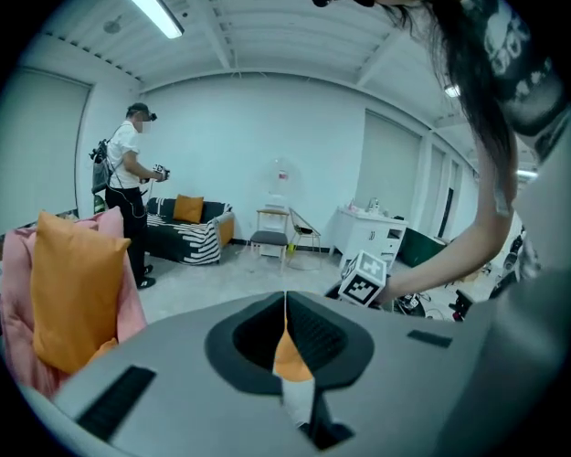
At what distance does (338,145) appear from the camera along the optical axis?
171.2 cm

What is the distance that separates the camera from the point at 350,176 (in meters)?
1.840

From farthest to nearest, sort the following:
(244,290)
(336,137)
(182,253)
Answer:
(336,137) → (182,253) → (244,290)

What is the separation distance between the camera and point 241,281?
1.316 meters

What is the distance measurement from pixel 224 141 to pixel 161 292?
6.443 ft

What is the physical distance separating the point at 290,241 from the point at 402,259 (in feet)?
6.878

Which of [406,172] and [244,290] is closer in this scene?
[244,290]

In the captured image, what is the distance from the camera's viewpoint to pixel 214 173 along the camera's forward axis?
175.3 cm

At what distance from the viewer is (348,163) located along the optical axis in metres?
1.783

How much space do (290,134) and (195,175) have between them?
148.3cm

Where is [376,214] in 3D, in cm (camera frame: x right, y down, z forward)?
(146.9, -22.0, 197.6)

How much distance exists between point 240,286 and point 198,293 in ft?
1.305

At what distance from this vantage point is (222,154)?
1685 mm

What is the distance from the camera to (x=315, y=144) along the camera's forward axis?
5.588 feet

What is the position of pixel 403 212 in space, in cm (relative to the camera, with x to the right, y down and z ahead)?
(218.9, -28.3, 209.8)

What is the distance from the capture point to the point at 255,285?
51.12 inches

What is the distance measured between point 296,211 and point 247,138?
1.249 meters

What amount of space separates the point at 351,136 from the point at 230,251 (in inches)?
95.49

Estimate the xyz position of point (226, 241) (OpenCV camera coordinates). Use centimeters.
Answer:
(-80.3, 18.3, 176.6)

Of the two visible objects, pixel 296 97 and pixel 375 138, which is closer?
pixel 296 97

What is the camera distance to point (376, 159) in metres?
1.822

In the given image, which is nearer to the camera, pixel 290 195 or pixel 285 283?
pixel 285 283

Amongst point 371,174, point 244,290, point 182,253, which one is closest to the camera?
point 244,290
